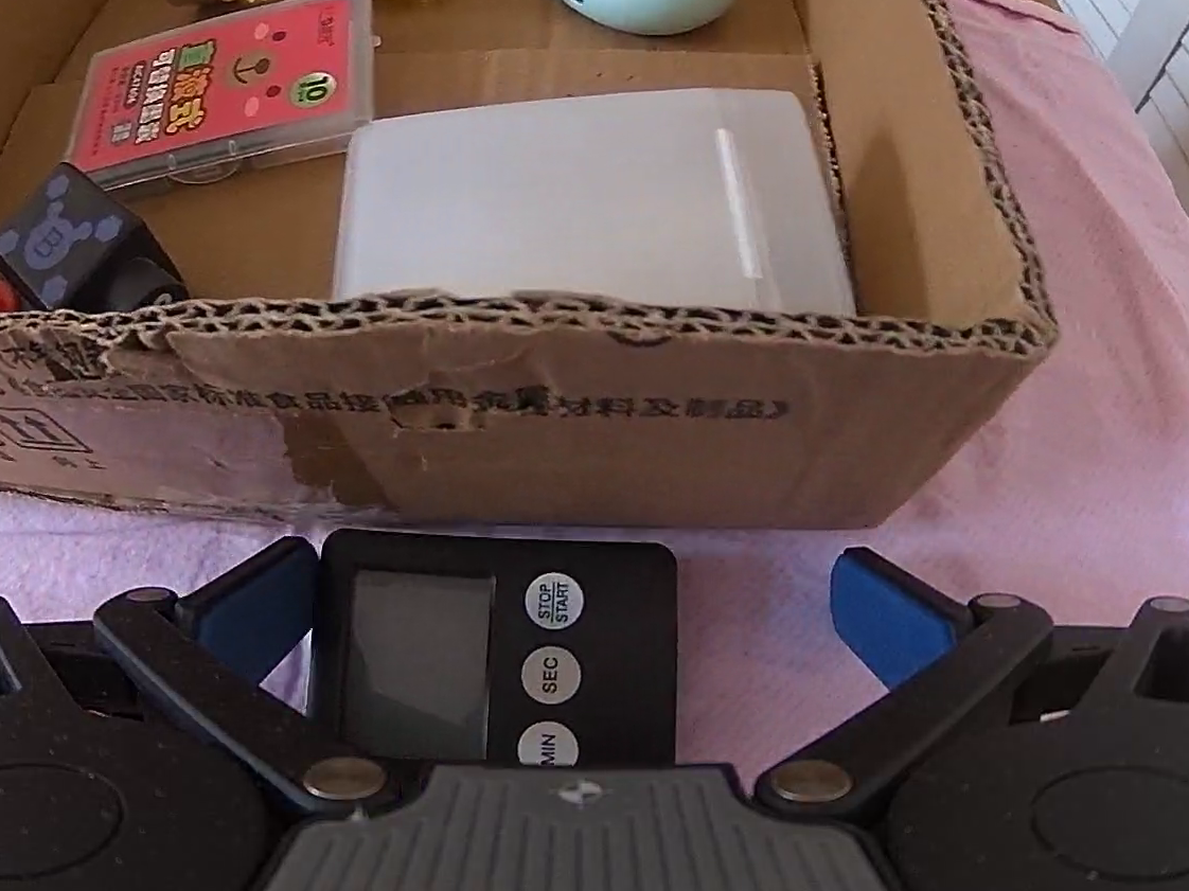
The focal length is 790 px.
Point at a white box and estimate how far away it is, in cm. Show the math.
Position in the image: (597, 202)
Edge pixels: (342, 187), (833, 203)
Apparent span = √((833 − 342)² + (203 − 187)²) = 491 px
Physical span ≈ 8.5 cm
Distance = focal length × physical span ÷ apparent span = 790 × 8.5 ÷ 491 = 13.7 cm
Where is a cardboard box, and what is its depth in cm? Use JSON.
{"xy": [501, 446], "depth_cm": 11.4}
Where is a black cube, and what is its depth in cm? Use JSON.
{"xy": [67, 250], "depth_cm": 14.1}
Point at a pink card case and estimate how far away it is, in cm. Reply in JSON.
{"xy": [236, 86], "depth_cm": 18.1}
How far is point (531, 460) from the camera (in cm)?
11.8
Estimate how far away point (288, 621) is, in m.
0.114
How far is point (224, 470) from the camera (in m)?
0.130
